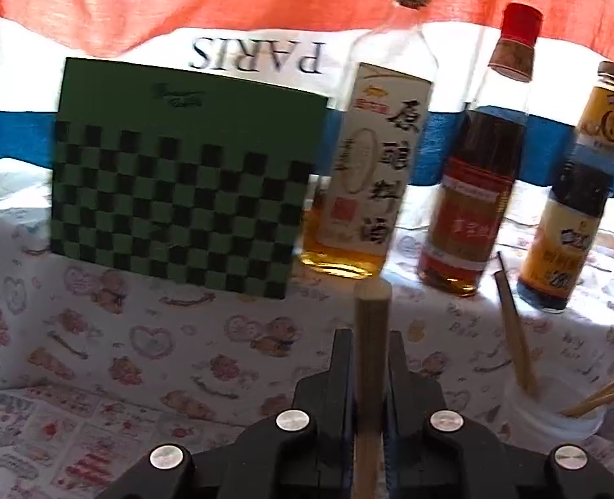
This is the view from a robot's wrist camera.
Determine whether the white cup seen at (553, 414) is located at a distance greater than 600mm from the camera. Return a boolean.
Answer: False
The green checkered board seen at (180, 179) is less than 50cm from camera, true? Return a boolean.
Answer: True
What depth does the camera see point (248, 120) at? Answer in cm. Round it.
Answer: 22cm
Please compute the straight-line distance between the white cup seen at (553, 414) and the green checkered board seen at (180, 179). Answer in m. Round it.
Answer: 0.31m
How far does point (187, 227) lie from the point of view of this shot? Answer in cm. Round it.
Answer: 24cm
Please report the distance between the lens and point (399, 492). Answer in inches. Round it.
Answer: 3in
